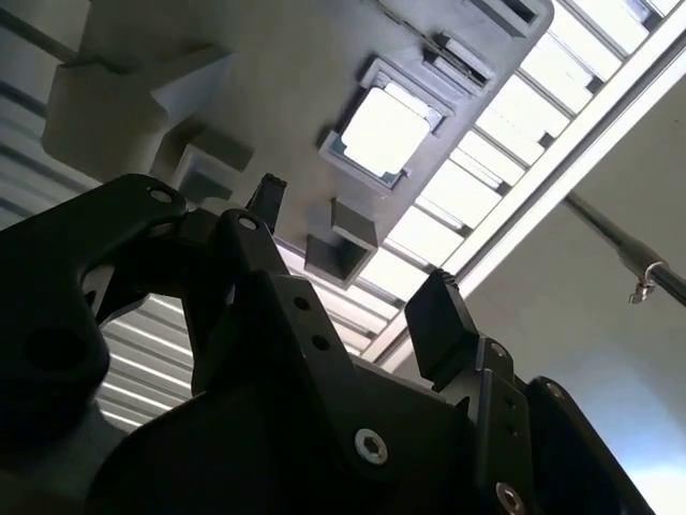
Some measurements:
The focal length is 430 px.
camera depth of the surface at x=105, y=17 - 231 millimetres.
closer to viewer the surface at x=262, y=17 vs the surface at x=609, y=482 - The surface at x=609, y=482.
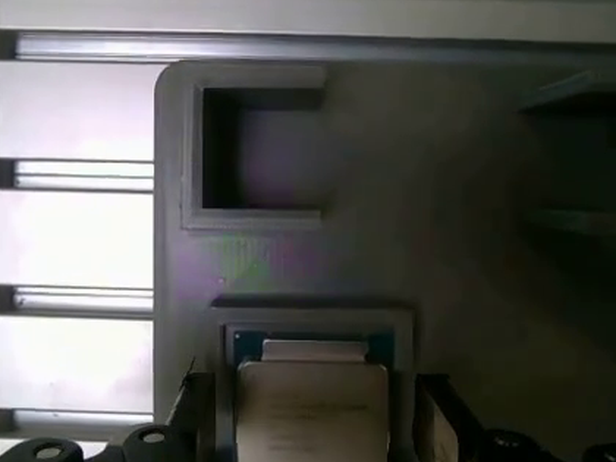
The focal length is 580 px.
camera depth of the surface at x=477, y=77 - 172 millimetres.
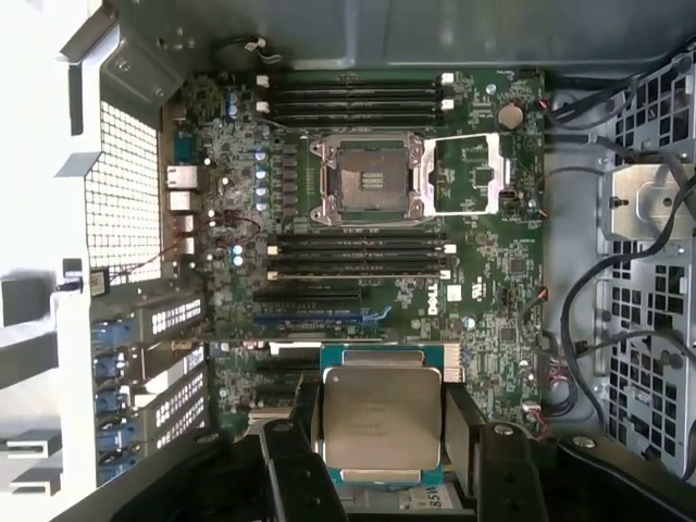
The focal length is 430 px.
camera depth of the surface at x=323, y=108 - 354 millimetres.
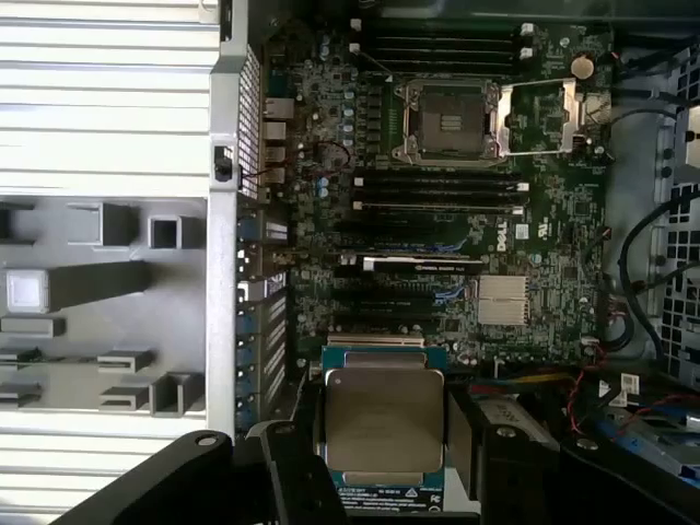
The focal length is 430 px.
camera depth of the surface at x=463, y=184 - 388 millimetres.
